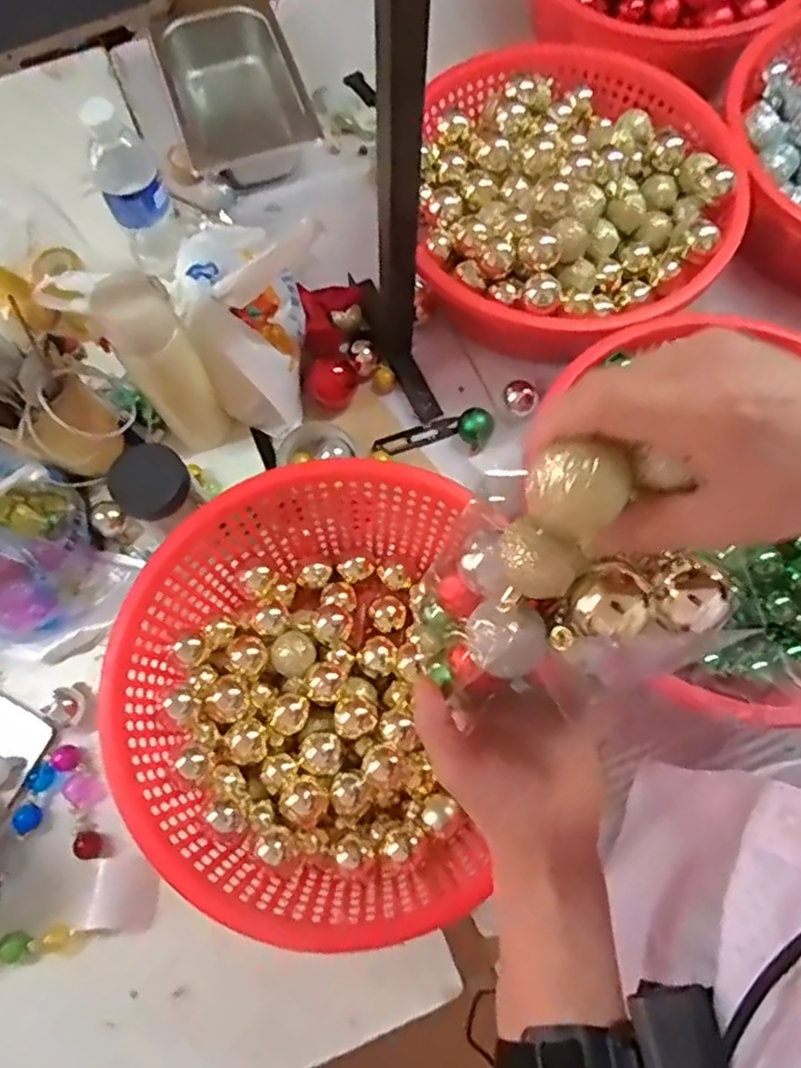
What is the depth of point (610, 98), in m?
0.67
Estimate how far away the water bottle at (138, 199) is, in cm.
70.3
